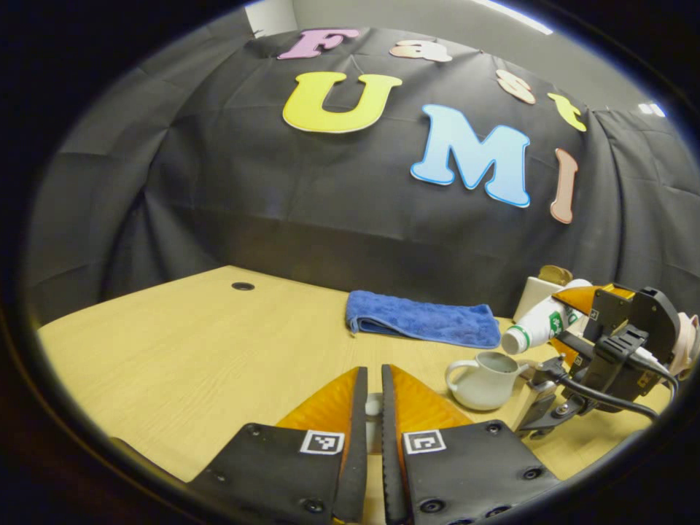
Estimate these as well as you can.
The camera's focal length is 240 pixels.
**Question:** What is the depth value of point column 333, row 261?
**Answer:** That's 0.675 meters.

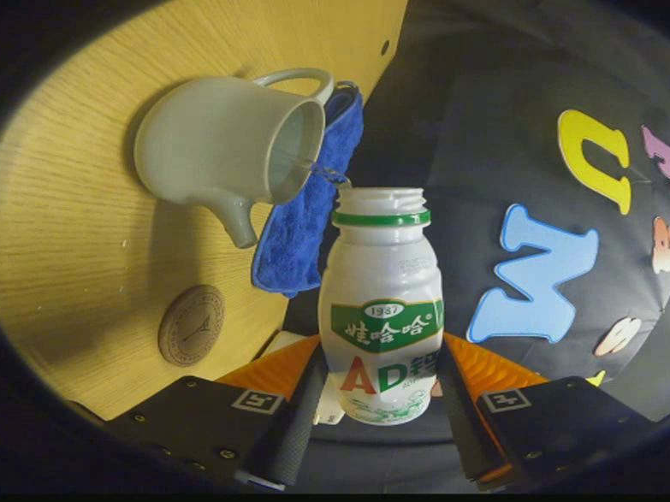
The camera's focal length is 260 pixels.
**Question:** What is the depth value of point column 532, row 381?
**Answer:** That's 0.067 meters.

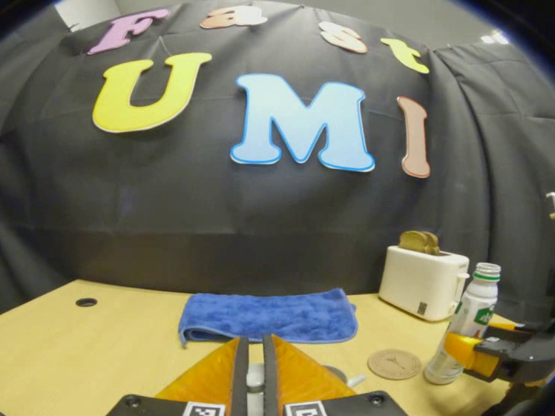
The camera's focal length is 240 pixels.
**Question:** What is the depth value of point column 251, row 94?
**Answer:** That's 0.630 meters.

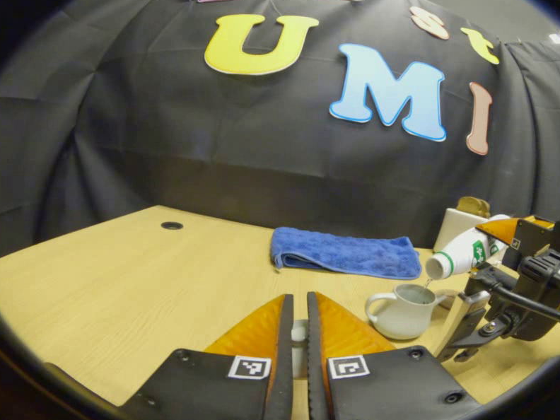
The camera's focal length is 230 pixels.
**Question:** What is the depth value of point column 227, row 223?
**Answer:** That's 0.685 meters.

